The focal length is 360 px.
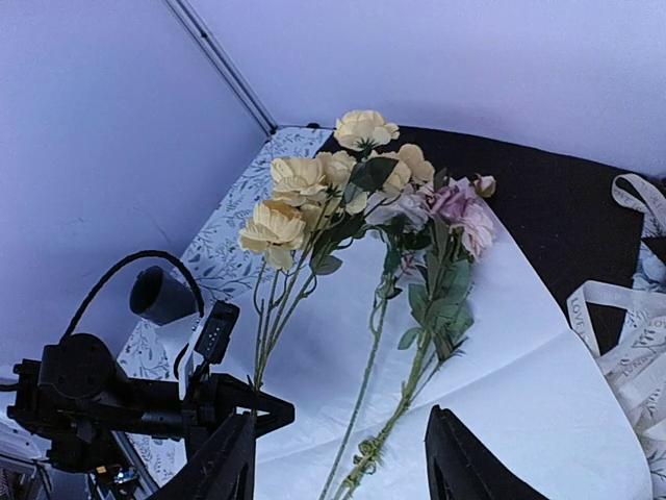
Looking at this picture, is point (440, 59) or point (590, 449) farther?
point (440, 59)

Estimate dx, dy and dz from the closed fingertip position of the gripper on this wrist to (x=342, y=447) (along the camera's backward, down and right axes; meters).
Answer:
(-0.263, 0.171, 0.007)

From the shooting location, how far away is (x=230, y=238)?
25.29 inches

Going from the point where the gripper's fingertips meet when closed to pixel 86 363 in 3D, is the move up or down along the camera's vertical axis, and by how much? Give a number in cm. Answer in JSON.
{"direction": "down", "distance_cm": 3.6}

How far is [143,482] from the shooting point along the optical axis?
1.405ft

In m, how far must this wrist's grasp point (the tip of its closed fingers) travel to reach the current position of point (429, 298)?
0.28

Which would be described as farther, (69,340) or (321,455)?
(321,455)

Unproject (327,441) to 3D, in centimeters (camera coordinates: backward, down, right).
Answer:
(-36.9, 22.2, -0.9)

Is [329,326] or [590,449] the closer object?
[590,449]

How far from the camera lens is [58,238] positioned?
53.1cm

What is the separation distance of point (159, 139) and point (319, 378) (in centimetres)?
55.9

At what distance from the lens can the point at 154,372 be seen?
1.789 ft

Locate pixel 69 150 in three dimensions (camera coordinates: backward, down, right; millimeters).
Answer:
(-505, -178, -485)

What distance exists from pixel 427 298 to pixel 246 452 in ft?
1.03

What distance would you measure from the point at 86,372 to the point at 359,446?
0.917ft

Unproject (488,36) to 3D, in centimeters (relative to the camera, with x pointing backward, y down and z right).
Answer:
(-35.4, -25.9, 18.8)

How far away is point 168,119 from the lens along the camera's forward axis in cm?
64.2

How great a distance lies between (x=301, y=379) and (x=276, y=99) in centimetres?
59.0

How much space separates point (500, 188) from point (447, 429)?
17.16 inches

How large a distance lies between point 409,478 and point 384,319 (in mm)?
190

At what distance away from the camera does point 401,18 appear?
39.9 centimetres

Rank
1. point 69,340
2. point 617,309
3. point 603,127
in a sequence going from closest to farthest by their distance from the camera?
1. point 69,340
2. point 617,309
3. point 603,127

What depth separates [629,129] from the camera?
0.32 m

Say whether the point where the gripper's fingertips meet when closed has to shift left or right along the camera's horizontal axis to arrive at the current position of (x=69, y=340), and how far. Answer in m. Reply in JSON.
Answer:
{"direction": "left", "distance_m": 0.216}

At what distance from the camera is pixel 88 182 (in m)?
0.55

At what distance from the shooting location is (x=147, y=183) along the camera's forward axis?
0.65 metres

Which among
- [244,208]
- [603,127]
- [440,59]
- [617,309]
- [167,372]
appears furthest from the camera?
[244,208]
